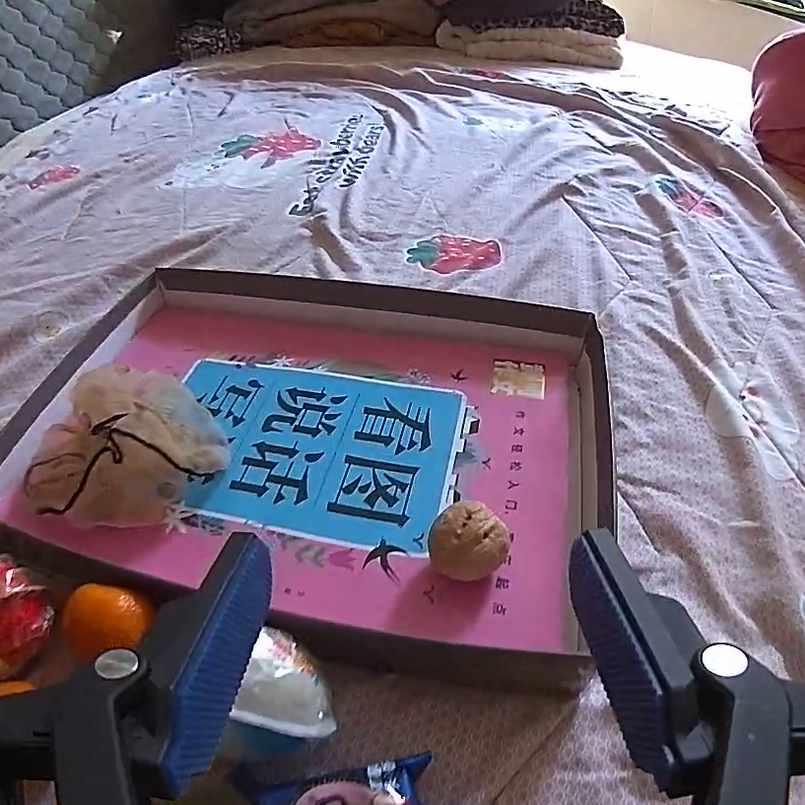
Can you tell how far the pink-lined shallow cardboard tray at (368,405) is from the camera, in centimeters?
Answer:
around 33.3 centimeters
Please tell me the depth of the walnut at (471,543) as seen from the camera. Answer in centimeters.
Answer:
around 23.3 centimeters
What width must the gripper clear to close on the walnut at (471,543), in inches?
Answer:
around 1.3 inches
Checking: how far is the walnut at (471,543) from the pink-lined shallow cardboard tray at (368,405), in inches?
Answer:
around 4.8 inches
